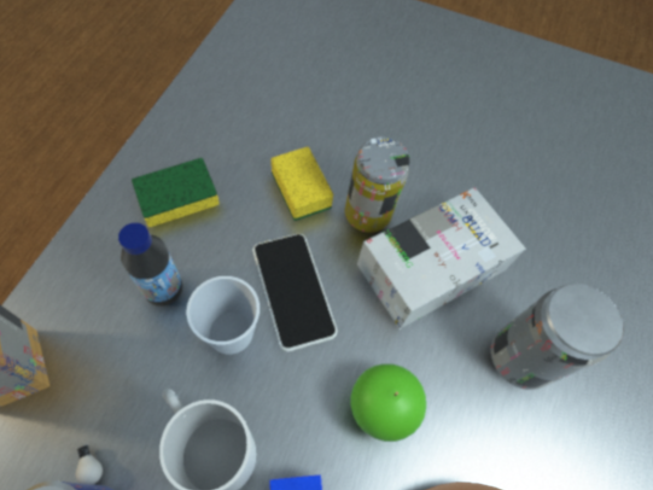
How much farther into the scene does the sponge at (175, 192) lie than the mug at (207, 448) in cm? A rough figure will do.
=> 11
the depth at the point at (121, 59) in cm? A rough figure will do.
=> 190
Which is closer: the point at (172, 280), the point at (414, 169)?
=> point at (172, 280)
Which sits in front relative to the camera, the point at (309, 283) or the point at (383, 10)?
=> point at (309, 283)
Compare the point at (320, 442) with the point at (349, 51): which one is closer to the camera?
=> point at (320, 442)
